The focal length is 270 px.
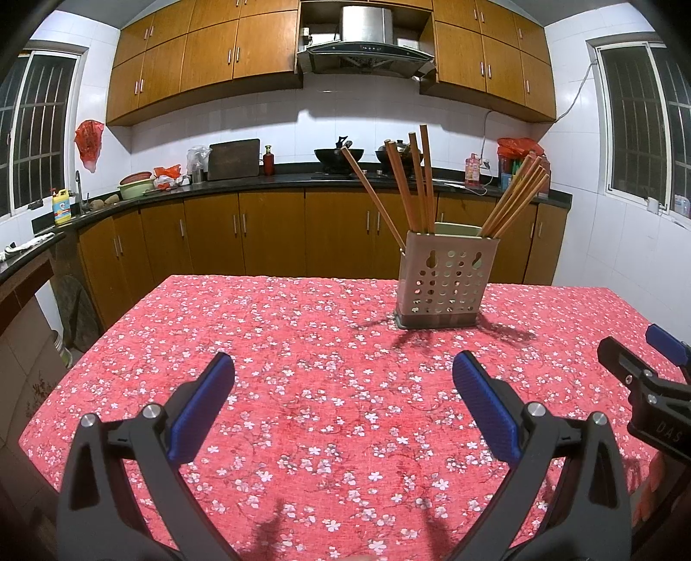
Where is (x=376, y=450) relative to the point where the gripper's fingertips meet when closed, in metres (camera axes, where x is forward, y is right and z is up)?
(0.069, 0.029, -0.115)

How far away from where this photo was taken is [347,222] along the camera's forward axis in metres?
1.460

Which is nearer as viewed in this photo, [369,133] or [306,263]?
[306,263]

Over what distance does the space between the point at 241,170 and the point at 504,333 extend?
1957mm

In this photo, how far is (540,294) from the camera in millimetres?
481

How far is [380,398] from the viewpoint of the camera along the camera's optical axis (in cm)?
25.9

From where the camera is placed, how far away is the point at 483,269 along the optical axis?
0.339 metres

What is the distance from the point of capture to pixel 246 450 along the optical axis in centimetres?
19.0

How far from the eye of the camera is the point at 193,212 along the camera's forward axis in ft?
4.504

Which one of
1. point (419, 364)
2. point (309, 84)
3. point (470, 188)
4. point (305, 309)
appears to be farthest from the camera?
point (309, 84)

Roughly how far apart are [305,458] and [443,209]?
1511 mm

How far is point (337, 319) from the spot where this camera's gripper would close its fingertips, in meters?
0.265

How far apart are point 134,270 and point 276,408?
1.674 m

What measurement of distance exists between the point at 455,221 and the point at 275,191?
1.062 m

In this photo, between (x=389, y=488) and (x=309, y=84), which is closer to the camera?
(x=389, y=488)

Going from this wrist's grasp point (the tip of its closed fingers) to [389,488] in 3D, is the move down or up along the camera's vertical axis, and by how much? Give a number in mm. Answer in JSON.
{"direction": "down", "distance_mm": 132}

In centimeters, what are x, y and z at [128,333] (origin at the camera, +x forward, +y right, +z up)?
(31.6, -34.6, -8.3)

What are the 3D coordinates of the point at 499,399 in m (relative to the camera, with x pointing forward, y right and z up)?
(0.069, 0.050, -0.038)

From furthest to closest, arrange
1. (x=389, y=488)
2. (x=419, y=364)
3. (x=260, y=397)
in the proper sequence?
(x=419, y=364) > (x=260, y=397) > (x=389, y=488)

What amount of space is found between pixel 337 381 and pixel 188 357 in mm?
197

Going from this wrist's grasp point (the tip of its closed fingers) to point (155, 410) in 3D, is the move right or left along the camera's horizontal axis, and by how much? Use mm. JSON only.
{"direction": "left", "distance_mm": 59}

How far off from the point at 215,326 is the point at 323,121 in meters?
1.828

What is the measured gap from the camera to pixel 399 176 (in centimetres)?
26.5

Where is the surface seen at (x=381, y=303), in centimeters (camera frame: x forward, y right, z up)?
(44.1, 6.2, -3.6)

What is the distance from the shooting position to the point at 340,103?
1648 millimetres

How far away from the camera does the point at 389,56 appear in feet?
3.900
